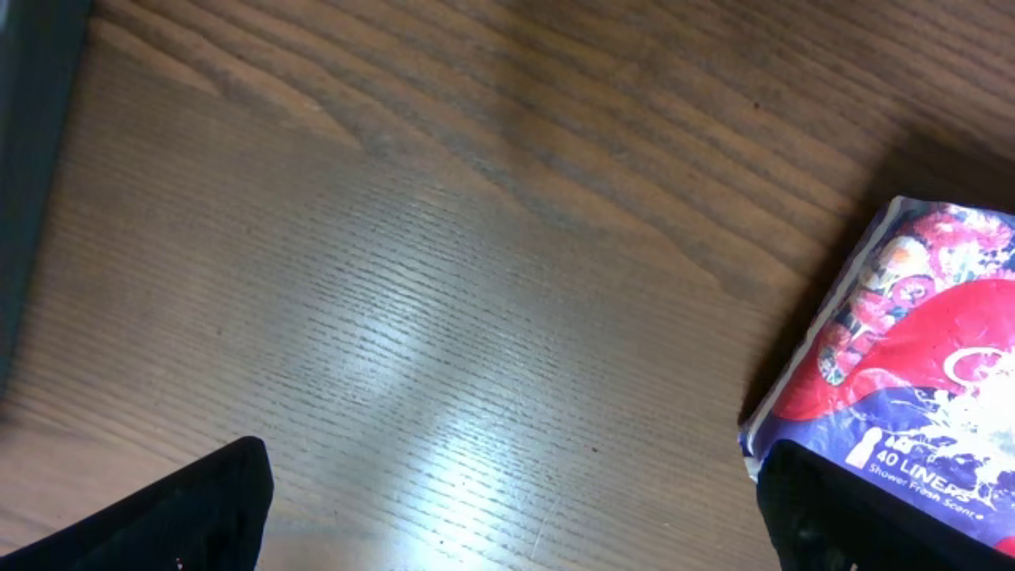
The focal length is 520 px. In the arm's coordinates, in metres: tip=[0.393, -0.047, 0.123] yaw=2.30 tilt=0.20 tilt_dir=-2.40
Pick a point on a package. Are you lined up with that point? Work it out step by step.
Package: at (911, 343)
Going straight down, the gripper lands at: (509, 285)
Error right in the image: about 0.136 m
Error up in the image: about -0.004 m
Image right, in the arm's axes = (cos(yaw), sin(yaw)) = (cos(2.30), sin(2.30)) = (-0.666, 0.746)
Image up, in the arm's axes = (-sin(yaw), cos(yaw)) = (-0.746, -0.666)
Move = error right * image right + error up * image up = 0.136 * (-0.666, 0.746) + (-0.004) * (-0.746, -0.666) = (-0.088, 0.104) m
Target = tip + move = (0.393, -0.047) + (-0.088, 0.104) = (0.305, 0.057) m
Distance to move = sqrt((-0.088)^2 + 0.104^2) = 0.136 m
Lined up (within 0.02 m)? 0.136 >= 0.02, so no
